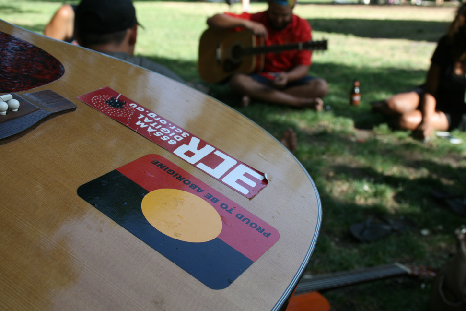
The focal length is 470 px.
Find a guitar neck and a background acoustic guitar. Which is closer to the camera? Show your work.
Guitar neck: at (350, 278), depth ≈ 200.1 cm
Background acoustic guitar: at (238, 53), depth ≈ 346.4 cm
Comparison: 200.1 < 346.4
Closer to the camera: guitar neck
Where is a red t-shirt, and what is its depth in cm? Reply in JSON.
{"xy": [282, 38], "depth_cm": 341.5}
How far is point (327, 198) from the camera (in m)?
2.44
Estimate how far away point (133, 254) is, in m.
1.36
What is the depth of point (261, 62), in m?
3.40
